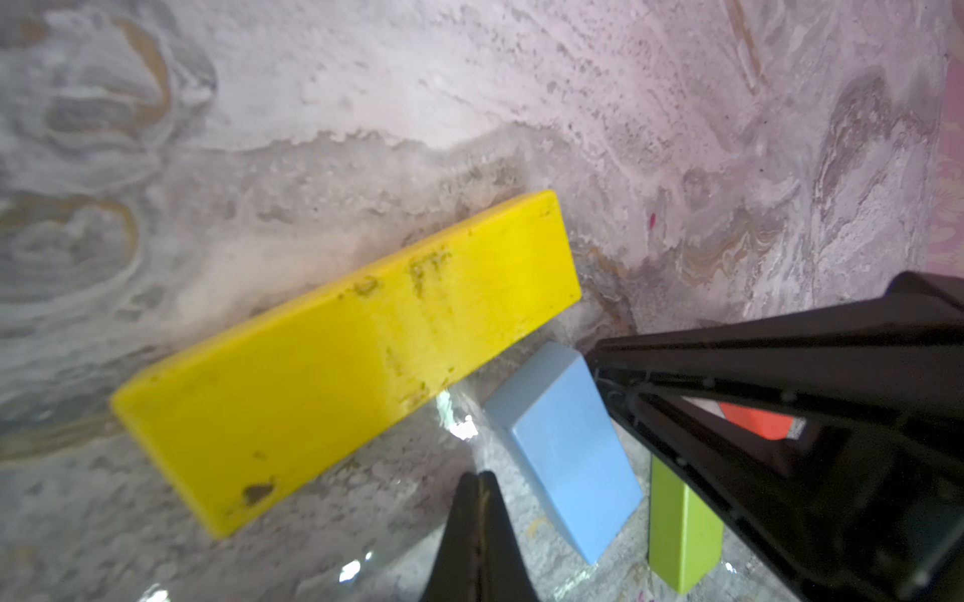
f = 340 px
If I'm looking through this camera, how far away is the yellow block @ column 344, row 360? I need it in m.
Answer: 0.063 m
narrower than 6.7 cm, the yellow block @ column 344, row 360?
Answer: yes
